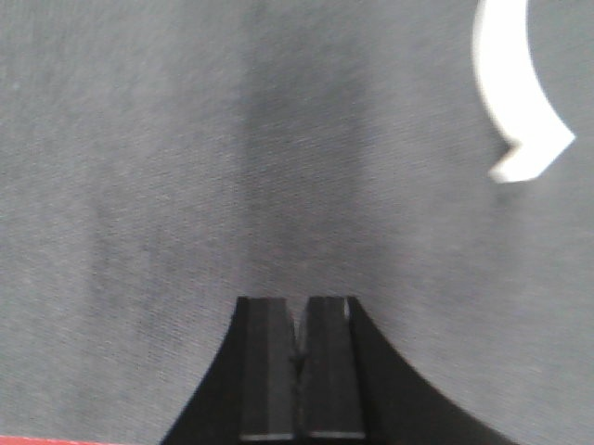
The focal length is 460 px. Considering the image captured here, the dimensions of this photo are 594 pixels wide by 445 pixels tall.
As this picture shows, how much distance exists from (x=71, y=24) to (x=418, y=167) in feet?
0.525

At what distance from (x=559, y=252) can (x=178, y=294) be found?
0.160 meters

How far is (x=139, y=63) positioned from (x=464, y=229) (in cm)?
15.4

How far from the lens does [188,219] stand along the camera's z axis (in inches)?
7.66

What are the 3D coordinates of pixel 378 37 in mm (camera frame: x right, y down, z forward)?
(34, -71, 192)

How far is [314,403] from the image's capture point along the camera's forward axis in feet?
0.248

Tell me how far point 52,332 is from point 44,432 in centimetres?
4.3

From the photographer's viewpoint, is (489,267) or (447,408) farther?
(489,267)

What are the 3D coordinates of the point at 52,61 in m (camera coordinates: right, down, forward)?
(-0.104, -0.063, 0.197)

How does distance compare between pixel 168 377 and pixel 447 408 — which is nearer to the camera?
pixel 447 408

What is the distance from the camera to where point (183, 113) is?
195 millimetres

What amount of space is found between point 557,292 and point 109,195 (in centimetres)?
19.2

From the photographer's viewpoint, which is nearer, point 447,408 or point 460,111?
point 447,408

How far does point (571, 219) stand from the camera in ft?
0.633

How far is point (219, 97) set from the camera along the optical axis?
19.4 centimetres

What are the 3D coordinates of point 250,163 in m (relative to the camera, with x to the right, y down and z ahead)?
(-0.020, -0.019, 0.194)

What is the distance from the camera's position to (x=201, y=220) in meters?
0.194

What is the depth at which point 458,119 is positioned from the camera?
0.633ft

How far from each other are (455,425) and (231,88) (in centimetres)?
16.1

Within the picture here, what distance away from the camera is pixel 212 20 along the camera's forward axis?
19.4cm

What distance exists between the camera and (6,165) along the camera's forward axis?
0.199 m
